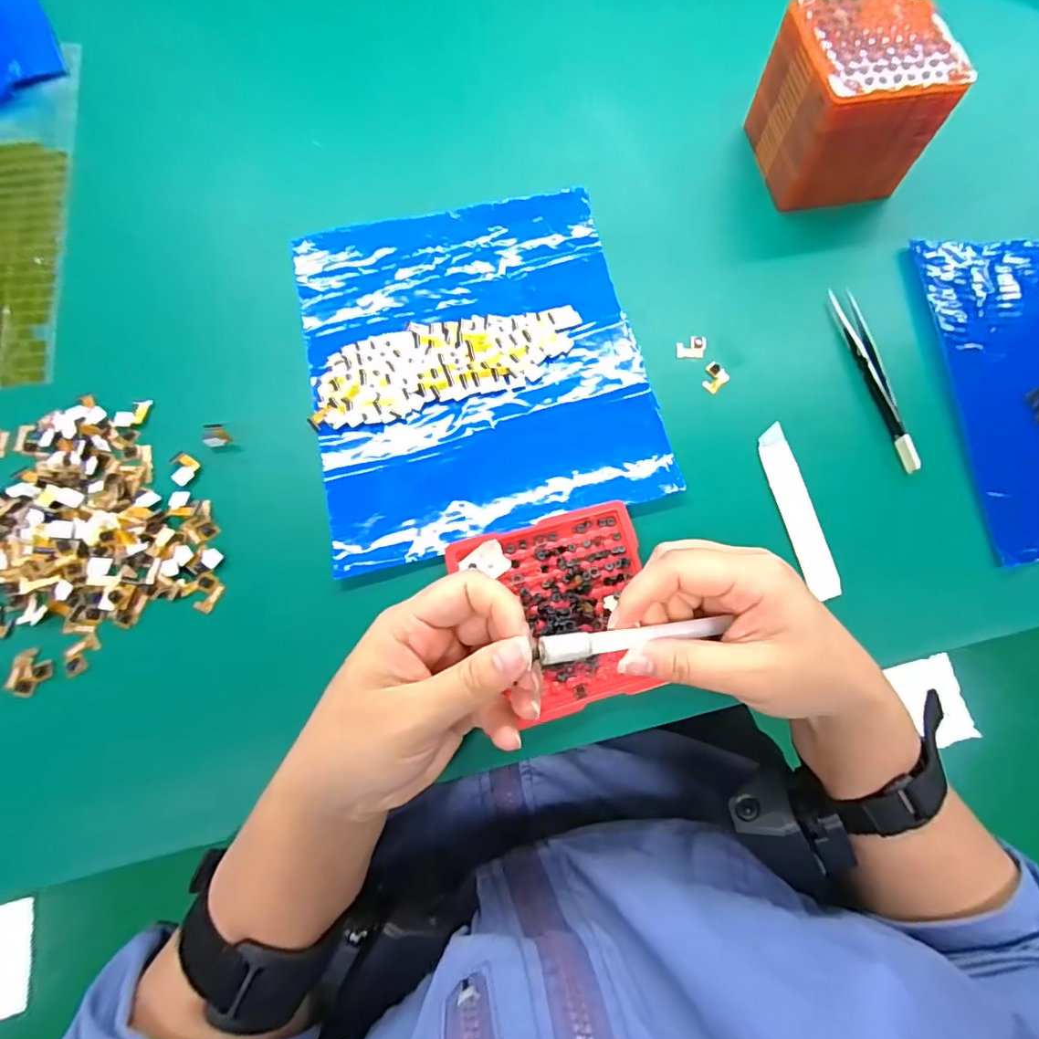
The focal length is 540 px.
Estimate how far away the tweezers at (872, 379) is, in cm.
33.4
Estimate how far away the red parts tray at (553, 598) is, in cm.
28.3
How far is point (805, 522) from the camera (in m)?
0.308
